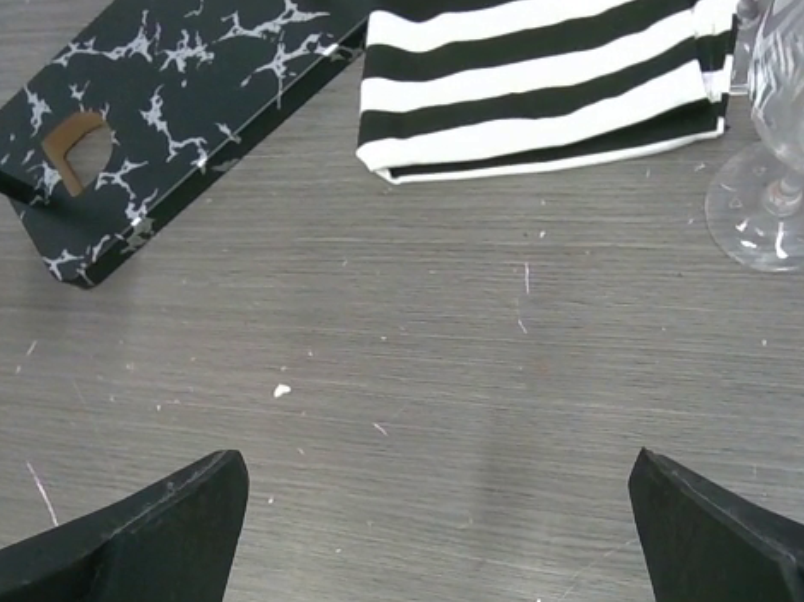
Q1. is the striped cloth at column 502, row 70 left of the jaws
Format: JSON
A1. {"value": false}

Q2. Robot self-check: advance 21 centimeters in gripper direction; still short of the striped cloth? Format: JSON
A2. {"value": true}

